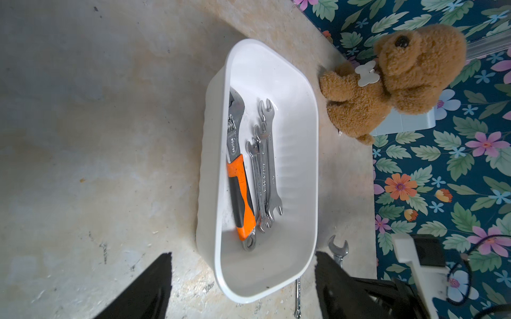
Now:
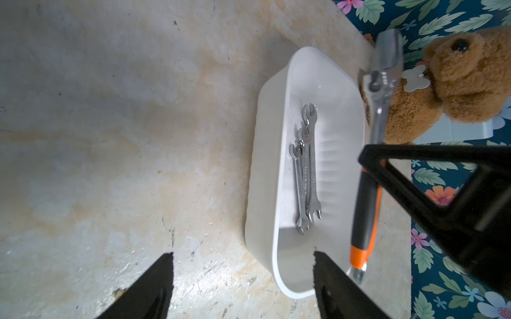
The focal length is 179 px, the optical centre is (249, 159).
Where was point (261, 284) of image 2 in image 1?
[219, 289]
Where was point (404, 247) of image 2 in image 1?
[369, 232]
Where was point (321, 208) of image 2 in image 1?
[282, 204]
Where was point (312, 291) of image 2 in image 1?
[266, 292]
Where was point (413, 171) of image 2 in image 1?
[375, 161]
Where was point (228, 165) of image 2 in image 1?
[173, 167]
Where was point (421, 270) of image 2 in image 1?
[385, 252]
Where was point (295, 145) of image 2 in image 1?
[251, 142]
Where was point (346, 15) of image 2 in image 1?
[303, 11]
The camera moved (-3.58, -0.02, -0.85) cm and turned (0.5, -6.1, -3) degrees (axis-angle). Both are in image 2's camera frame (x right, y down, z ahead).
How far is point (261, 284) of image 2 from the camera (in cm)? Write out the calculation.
Match in image 1: (219, 289)
Lens distortion: small, but non-square pixels can throw off triangulation
Depth ≈ 22.8 cm
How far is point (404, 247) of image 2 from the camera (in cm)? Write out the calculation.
Match in image 1: (369, 232)
Lens distortion: small, but non-square pixels can throw off triangulation
Depth ≈ 54.9 cm
